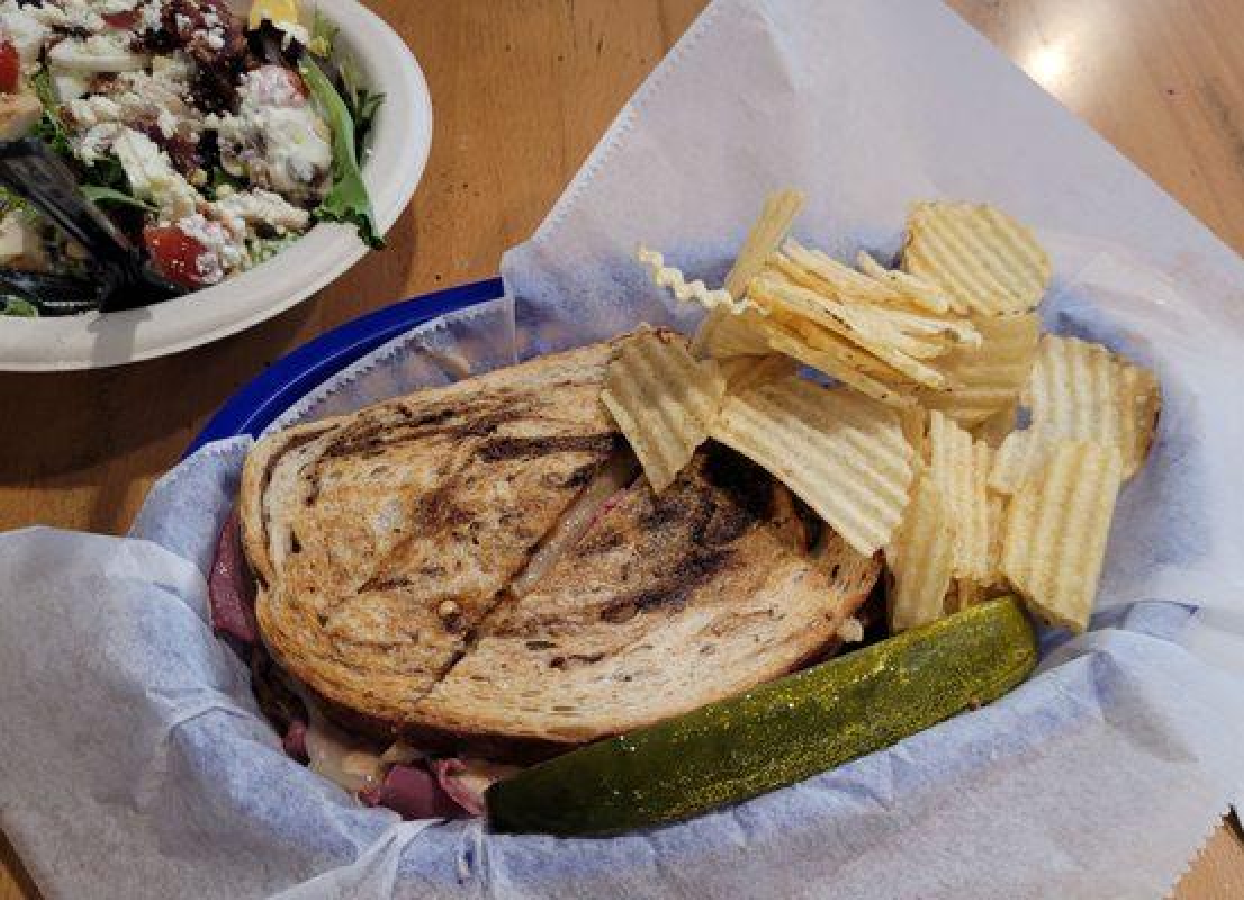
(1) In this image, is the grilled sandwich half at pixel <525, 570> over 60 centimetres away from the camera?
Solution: no
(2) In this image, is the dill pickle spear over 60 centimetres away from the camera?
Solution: no
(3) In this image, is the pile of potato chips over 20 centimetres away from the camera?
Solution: yes
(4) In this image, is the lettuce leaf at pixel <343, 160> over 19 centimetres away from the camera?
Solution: yes
